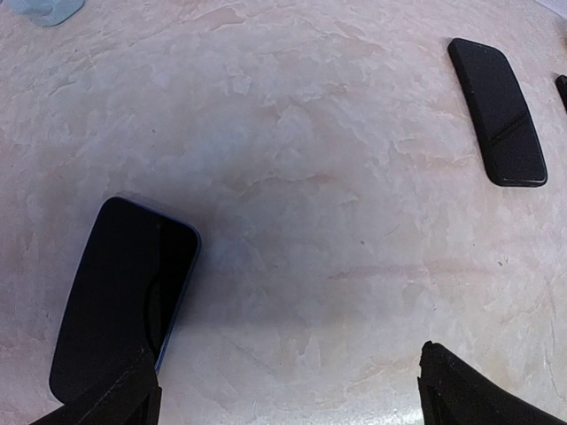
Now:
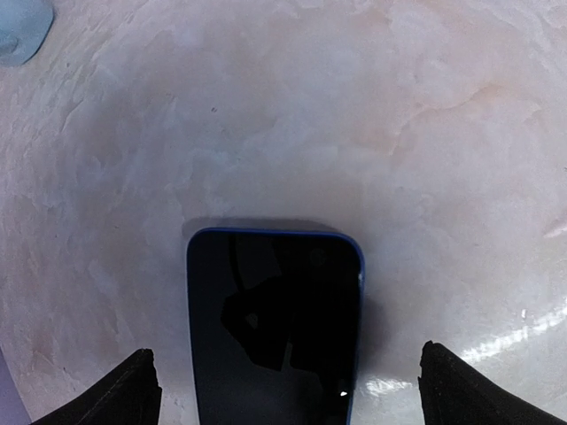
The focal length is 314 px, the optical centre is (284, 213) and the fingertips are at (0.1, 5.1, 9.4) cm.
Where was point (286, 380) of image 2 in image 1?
[125, 313]
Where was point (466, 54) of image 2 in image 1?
[317, 152]
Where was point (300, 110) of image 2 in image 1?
[201, 151]
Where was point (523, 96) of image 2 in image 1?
[346, 188]
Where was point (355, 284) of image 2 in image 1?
[189, 259]
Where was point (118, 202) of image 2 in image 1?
[69, 161]
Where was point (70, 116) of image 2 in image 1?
[61, 88]
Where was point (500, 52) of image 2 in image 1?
[343, 157]
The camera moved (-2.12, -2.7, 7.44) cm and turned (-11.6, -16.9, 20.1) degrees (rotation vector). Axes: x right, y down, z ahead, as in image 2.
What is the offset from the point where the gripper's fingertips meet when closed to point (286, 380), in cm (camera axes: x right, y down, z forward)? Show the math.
Match in image 1: (125, 313)
Lens distortion: large, but it has little effect on this depth
With the camera's turn undone = (125, 313) rotated by (11.6, 16.9, -20.1) degrees = (259, 269)
Disparity in y = 269 - 380 = -111 px
Pixels from centre = 269 - 213 = 56 px
Depth = (focal length * move down - pixels from centre * move ahead) / disparity = (314 * (-2.7) - 56 * 7.44) / (-111) = (-847.8 - 416.64) / (-111) = -1264.44 / (-111) = 11.4 cm
Right of the camera ≈ 0.1 cm
Down from the camera ≈ 6.7 cm
Offset = (right, down, depth) - fingertips = (0.1, 6.7, 11.4) - (0.1, 5.1, 9.4) = (0.0, 1.6, 2.0) cm
Between the fingers? no
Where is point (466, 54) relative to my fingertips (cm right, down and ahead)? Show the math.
Match in image 1: (317, 152)
Lens distortion: too large to triangulate
Depth by eye ≈ 10.6 cm
Right of the camera ≈ 7.8 cm
Down from the camera ≈ -6.8 cm
Offset = (right, down, depth) - fingertips = (7.8, -6.8, 10.6) - (0.1, 5.1, 9.4) = (7.7, -11.9, 1.2) cm
Between the fingers? no
